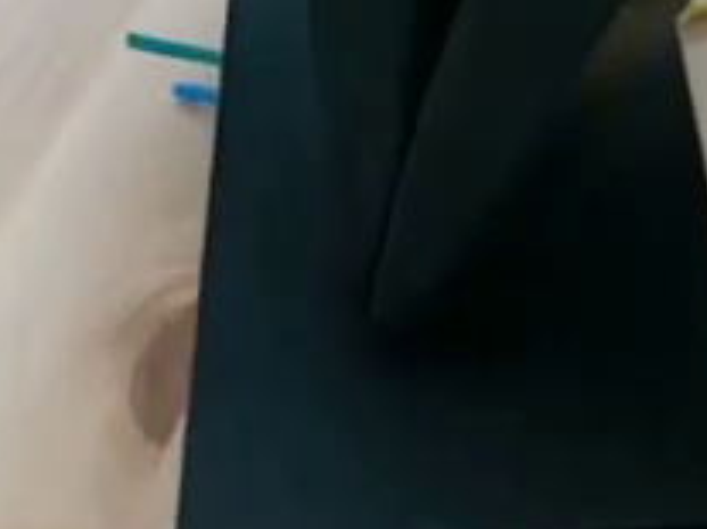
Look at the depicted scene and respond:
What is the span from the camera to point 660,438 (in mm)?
93

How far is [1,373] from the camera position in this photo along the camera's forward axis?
0.164 metres

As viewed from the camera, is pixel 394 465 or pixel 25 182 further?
pixel 25 182

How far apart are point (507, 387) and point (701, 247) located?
0.023m

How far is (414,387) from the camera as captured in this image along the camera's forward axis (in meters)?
0.100

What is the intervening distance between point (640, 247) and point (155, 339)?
83 millimetres

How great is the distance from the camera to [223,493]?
0.318ft

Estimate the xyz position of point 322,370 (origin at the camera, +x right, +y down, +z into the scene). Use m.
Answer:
(-0.003, 0.010, 0.102)

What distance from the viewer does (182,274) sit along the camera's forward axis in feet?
0.557

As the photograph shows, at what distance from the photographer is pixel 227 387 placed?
10.3cm

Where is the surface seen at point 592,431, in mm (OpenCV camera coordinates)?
(21, 15, 94)

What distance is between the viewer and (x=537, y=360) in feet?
0.325

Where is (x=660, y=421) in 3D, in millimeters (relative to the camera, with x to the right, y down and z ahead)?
(27, 14, 94)

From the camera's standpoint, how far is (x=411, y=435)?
9.7 centimetres

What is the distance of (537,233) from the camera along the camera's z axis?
0.106 metres

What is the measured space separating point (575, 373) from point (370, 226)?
0.022 metres

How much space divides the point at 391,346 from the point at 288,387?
0.033 ft
